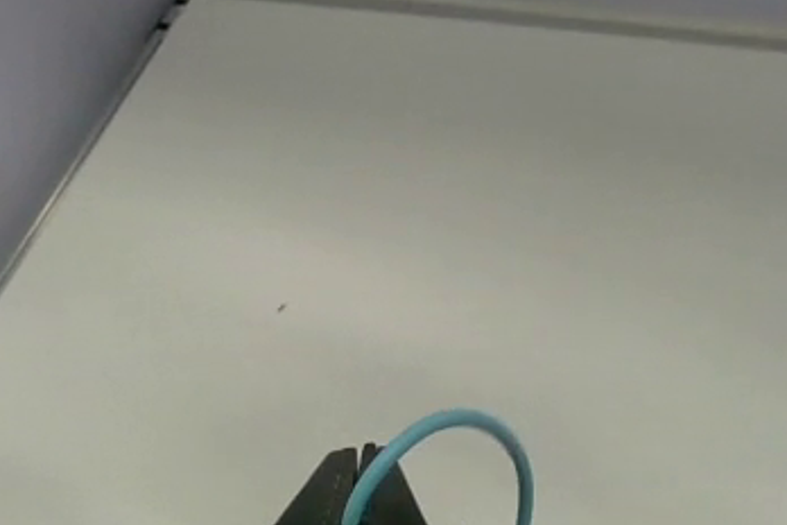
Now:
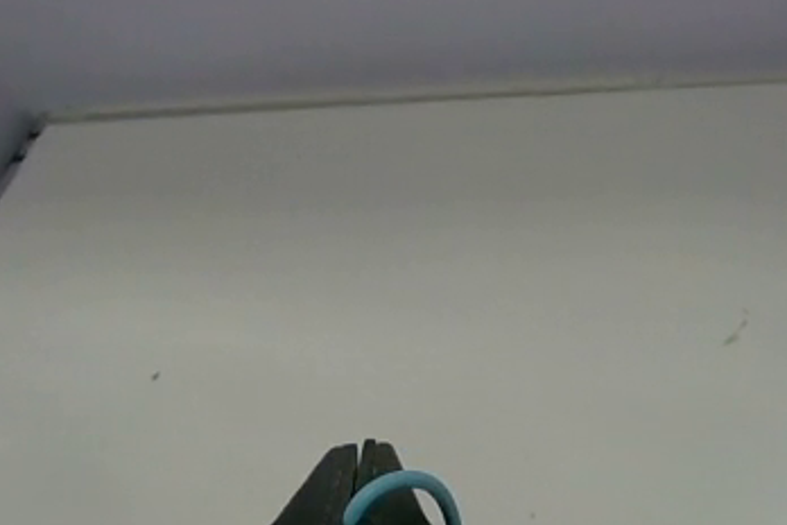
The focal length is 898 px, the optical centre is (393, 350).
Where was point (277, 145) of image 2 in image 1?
[431, 61]
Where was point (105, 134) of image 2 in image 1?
[252, 14]
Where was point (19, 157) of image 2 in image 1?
[163, 25]
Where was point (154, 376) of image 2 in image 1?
[280, 311]
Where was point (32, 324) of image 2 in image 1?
[165, 226]
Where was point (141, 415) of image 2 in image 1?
[263, 350]
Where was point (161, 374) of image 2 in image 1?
[287, 309]
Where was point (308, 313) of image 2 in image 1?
[443, 271]
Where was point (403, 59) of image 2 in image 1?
out of view
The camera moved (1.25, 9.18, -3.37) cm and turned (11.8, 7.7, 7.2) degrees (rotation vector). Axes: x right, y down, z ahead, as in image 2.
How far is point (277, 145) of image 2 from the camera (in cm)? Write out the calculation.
Match in image 1: (431, 61)
Lens distortion: small
Corrected for the turn = (431, 61) rotated by (-11.8, -7.7, -7.2) degrees = (287, 259)
Shift in y = 259 − 145 = 114 px
Pixels from centre = 259 − 350 = -91 px
Depth = (focal length × move down − pixels from centre × move ahead) ÷ shift = (898 × 9.18 − (-91) × (-3.37)) ÷ 114 = (8243.64 − 306.67) ÷ 114 = 7936.97 ÷ 114 = 69.6 cm
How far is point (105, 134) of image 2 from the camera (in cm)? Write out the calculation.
Match in image 1: (252, 14)
Lens distortion: small
Corrected for the turn = (252, 14) rotated by (-11.8, -7.7, -7.2) degrees = (106, 232)
Shift in y = 232 − 134 = 98 px
Pixels from centre = 232 − 350 = -118 px
Depth = (focal length × move down − pixels from centre × move ahead) ÷ shift = (898 × 9.18 − (-118) × (-3.37)) ÷ 98 = (8243.64 − 397.66) ÷ 98 = 7845.98 ÷ 98 = 80.1 cm
